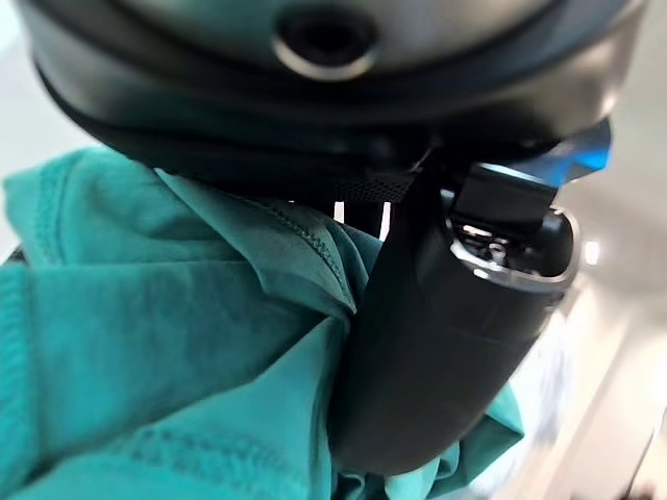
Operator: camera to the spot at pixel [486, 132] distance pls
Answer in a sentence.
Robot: The spot at pixel [486, 132] is at a depth of 0.062 meters.
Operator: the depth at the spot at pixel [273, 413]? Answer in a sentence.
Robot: Measured from the camera, the spot at pixel [273, 413] is 0.078 meters away.
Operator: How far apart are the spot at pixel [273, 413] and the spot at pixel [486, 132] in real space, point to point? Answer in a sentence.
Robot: Going straight from the spot at pixel [273, 413] to the spot at pixel [486, 132] covers 0.079 meters.
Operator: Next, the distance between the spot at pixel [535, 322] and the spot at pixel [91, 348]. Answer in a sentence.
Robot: As the crow flies, the spot at pixel [535, 322] to the spot at pixel [91, 348] is 0.103 meters.
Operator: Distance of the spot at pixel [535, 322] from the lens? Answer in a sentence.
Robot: The camera is separated from the spot at pixel [535, 322] by 0.072 meters.
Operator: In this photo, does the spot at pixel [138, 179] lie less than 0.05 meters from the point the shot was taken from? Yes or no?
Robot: No
